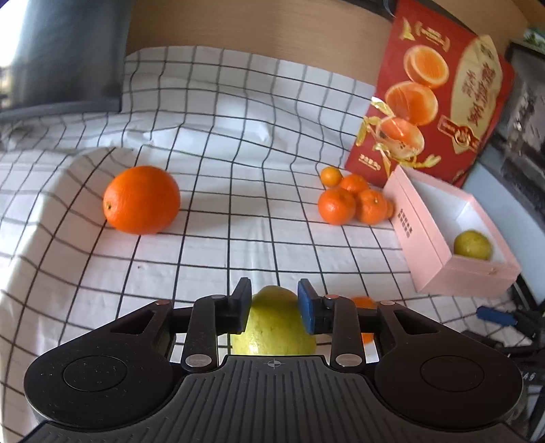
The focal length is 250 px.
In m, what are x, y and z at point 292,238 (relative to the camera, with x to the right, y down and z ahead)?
(0.022, 0.016, 0.287)

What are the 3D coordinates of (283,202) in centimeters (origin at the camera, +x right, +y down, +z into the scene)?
(1.3, -2.8, 33.4)

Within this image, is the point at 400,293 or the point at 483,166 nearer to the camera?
the point at 400,293

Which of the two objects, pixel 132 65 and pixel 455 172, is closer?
pixel 132 65

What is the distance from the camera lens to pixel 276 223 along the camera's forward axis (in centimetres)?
30.1

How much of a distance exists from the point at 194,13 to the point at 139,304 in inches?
16.51

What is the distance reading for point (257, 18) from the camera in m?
0.310

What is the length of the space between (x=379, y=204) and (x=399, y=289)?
115 millimetres

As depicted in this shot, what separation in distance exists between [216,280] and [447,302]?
28.1 cm

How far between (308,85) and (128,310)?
1.374ft

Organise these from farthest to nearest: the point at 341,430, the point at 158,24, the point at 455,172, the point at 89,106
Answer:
the point at 455,172
the point at 158,24
the point at 89,106
the point at 341,430

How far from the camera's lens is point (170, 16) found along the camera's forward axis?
284mm

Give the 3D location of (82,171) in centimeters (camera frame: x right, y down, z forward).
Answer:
(-23.0, -6.3, 23.9)

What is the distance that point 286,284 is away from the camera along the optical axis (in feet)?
0.786

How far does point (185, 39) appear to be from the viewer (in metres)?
0.318

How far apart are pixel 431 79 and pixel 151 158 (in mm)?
449

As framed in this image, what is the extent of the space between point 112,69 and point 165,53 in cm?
14.0

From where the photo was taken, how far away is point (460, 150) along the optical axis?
0.352m

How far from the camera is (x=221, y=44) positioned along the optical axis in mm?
335

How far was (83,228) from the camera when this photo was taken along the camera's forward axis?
216 mm

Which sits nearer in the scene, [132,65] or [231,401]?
[231,401]

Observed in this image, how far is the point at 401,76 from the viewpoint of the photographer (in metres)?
0.314

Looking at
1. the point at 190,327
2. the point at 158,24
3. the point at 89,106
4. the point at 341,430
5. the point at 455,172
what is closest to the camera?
the point at 341,430
